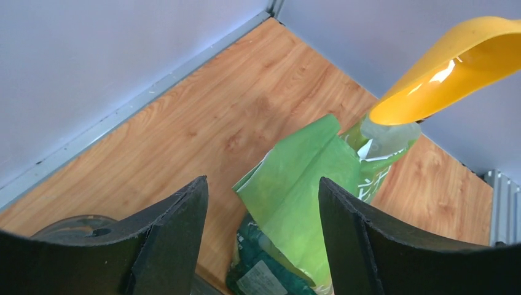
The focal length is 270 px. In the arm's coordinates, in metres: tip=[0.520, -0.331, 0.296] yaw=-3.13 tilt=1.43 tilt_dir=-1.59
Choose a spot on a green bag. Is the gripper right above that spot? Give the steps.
Green bag: pixel (313, 155)
Where the gripper would land: (254, 192)
Gap right in the picture ~ 0.053 m
Gap up in the picture ~ 0.045 m
Picture right, in the arm's axes = (cos(yaw), sin(yaw)) = (cos(-3.13), sin(-3.13)) = (-1.000, -0.012)
Picture up, in the arm's axes = (-sin(yaw), cos(yaw)) = (0.012, -1.000)
Move = gap right * picture right + gap up * picture up = 0.053 * (-1.000, -0.012) + 0.045 * (0.012, -1.000) = (-0.052, -0.046) m
Target = tip + move = (0.520, -0.331) + (-0.052, -0.046) = (0.468, -0.377) m
Length of the move = sqrt((-0.052)**2 + (-0.046)**2) = 0.069 m
Lined up (within 0.02 m)? 0.069 >= 0.02, so no
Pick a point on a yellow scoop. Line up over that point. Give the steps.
Yellow scoop: pixel (472, 58)
Where the gripper would land: (254, 192)
Gap right in the picture ~ 0.156 m
Gap up in the picture ~ 0.106 m
Picture right, in the arm's axes = (cos(yaw), sin(yaw)) = (cos(-3.13), sin(-3.13)) = (-1.000, -0.012)
Picture up, in the arm's axes = (-sin(yaw), cos(yaw)) = (0.012, -1.000)
Move = gap right * picture right + gap up * picture up = 0.156 * (-1.000, -0.012) + 0.106 * (0.012, -1.000) = (-0.155, -0.108) m
Target = tip + move = (0.520, -0.331) + (-0.155, -0.108) = (0.365, -0.439) m
Length of the move = sqrt((-0.155)**2 + (-0.108)**2) = 0.189 m
Lined up before moving (within 0.02 m)? 0.189 >= 0.02, so no
